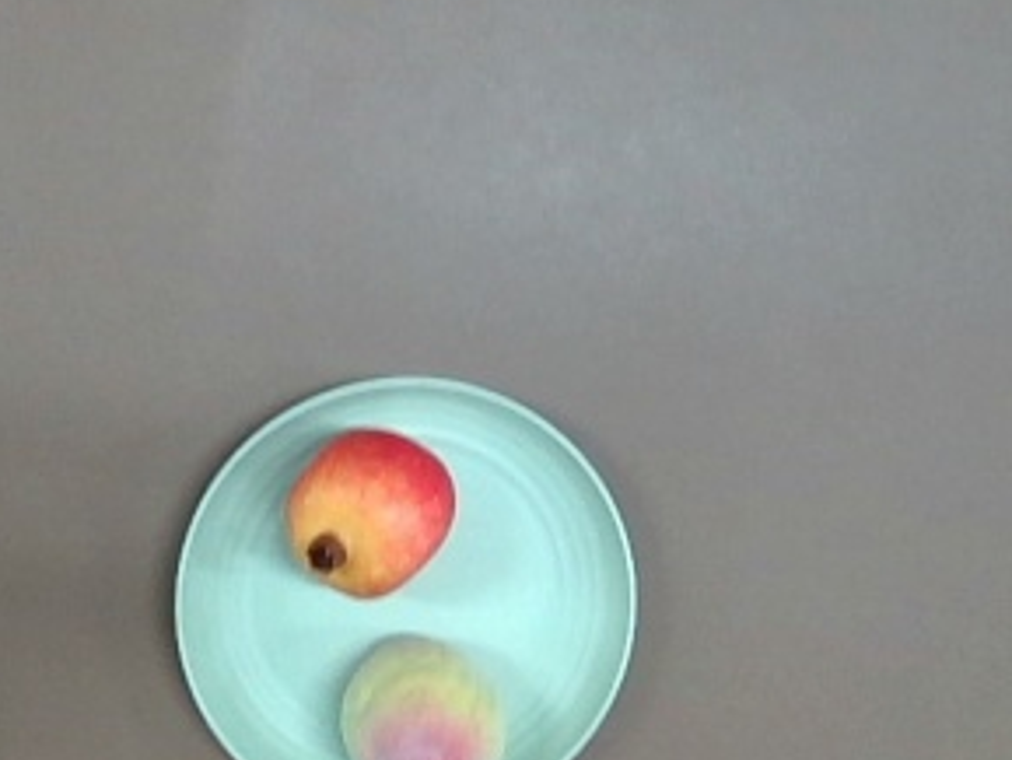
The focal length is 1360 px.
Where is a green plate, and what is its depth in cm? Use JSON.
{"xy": [527, 583], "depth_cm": 68.3}
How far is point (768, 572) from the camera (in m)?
0.691
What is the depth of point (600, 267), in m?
0.677
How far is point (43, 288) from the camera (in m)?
0.669
